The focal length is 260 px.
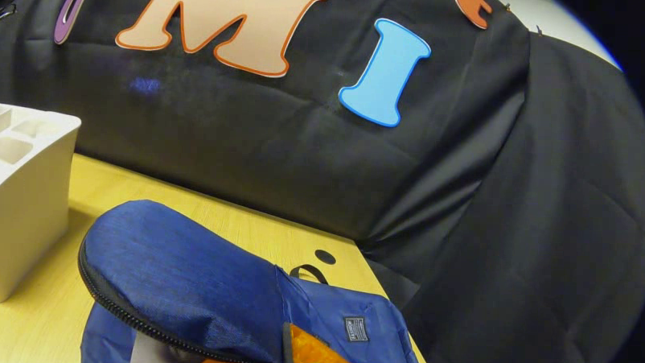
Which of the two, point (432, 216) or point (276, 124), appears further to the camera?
point (432, 216)

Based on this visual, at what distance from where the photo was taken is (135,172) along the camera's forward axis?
0.462 meters

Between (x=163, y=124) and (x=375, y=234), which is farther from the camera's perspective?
(x=375, y=234)

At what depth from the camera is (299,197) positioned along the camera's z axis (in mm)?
576

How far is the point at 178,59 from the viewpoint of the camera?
1.283 feet

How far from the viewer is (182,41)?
373 mm

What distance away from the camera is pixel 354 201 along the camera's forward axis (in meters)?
0.612

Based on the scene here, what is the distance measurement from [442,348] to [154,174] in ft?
3.305

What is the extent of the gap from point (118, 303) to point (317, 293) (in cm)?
27.2

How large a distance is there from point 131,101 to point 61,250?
0.357 m

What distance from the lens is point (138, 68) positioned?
0.371 meters

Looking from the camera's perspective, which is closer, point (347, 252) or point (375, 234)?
point (347, 252)

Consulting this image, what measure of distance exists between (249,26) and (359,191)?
473 mm

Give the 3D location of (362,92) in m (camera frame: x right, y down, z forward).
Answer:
(0.089, -0.213, 0.515)

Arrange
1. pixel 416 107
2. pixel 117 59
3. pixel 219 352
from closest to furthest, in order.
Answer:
pixel 219 352
pixel 117 59
pixel 416 107

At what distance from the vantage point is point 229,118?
1.550 feet

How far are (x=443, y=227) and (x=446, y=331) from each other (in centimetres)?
38.5

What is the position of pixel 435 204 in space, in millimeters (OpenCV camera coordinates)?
(320, 63, 676)

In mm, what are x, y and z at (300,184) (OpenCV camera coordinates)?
(-48, 8, 563)

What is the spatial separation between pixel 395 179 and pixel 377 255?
253 millimetres

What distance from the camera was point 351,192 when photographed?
1.970 feet

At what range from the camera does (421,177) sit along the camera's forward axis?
0.632m

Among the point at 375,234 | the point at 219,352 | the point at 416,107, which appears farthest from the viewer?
the point at 375,234
